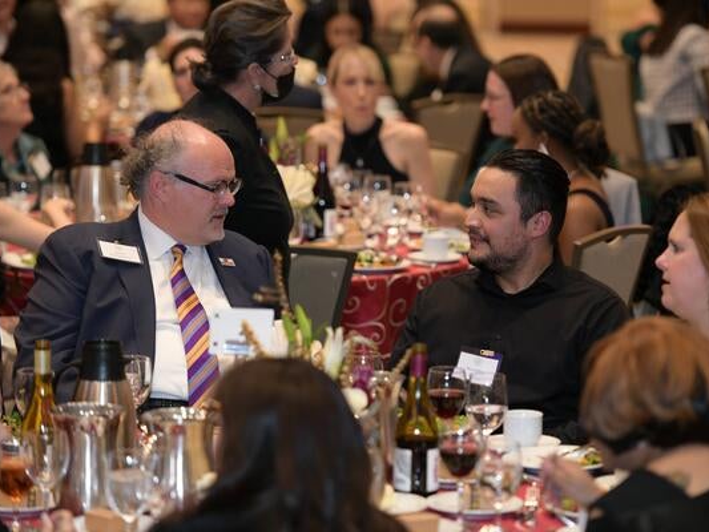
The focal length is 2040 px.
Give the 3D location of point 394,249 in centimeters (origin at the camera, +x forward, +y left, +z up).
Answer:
(808, -16, 7)

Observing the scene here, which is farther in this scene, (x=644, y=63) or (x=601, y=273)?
(x=644, y=63)

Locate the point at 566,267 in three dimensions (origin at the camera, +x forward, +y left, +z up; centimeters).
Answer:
(564, -58, -1)

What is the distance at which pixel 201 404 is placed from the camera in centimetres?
481

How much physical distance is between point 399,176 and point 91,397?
552 centimetres

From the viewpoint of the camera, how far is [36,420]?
4.35 meters

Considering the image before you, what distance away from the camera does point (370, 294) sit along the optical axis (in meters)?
7.35

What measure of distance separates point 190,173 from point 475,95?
735cm

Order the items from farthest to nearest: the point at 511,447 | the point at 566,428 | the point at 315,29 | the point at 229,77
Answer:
the point at 315,29, the point at 229,77, the point at 566,428, the point at 511,447

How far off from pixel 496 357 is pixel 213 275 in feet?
2.69

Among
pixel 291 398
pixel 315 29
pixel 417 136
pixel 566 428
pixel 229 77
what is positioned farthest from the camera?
pixel 315 29

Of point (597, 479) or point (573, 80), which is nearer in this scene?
point (597, 479)

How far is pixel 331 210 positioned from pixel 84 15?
8599mm

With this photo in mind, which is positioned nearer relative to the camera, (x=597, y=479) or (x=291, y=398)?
(x=291, y=398)

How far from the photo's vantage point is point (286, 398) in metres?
3.03

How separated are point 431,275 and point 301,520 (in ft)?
15.1

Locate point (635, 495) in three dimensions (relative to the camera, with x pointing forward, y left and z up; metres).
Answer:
(3.30, -0.45, -0.37)

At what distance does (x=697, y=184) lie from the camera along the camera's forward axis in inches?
454

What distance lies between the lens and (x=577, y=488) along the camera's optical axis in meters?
3.56

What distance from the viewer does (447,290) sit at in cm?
566

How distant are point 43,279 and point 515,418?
144 centimetres

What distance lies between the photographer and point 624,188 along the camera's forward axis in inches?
317

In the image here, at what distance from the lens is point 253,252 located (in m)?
5.73
